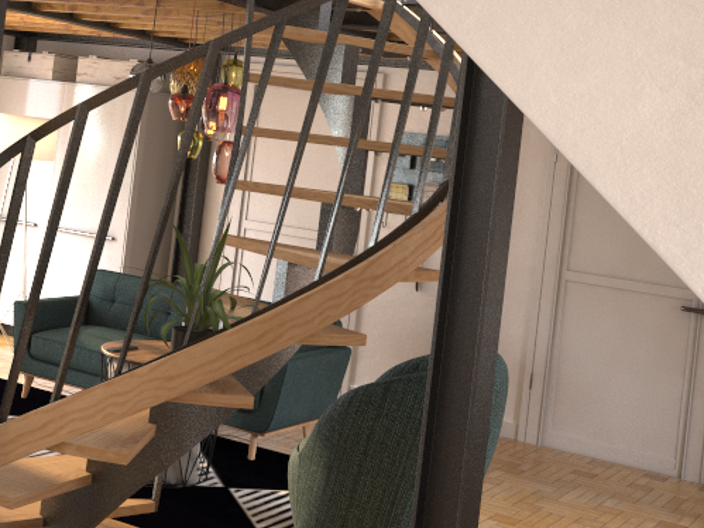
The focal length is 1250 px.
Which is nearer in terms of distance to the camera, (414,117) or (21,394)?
(21,394)

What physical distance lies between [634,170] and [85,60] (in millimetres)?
8424

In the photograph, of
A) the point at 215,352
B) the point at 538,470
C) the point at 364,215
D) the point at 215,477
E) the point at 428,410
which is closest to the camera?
the point at 428,410

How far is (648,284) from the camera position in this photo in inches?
313

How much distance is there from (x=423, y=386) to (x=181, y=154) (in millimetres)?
1494

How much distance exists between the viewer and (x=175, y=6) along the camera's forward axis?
6.45 m

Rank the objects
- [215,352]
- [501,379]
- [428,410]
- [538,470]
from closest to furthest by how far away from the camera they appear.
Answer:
[428,410] → [215,352] → [501,379] → [538,470]

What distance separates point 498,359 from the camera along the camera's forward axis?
536 centimetres

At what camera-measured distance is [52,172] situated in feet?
30.8

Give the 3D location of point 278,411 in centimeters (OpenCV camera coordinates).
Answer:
(-40, 79, 688)

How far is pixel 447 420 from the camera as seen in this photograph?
3421 millimetres

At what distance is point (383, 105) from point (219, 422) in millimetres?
4419

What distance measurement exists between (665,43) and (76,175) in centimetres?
835

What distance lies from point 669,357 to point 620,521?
1496mm

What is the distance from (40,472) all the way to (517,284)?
171 inches

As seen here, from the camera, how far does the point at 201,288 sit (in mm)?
4239

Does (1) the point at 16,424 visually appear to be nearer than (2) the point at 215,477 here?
Yes

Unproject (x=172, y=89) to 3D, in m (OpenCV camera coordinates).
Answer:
(-0.95, -0.92, 6.52)

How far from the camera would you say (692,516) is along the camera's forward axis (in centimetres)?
706

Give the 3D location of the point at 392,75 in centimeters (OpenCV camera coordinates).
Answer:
(29, -132, 872)

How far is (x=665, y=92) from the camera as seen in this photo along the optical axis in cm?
130

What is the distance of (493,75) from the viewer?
1.39 meters

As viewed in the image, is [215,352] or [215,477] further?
[215,477]
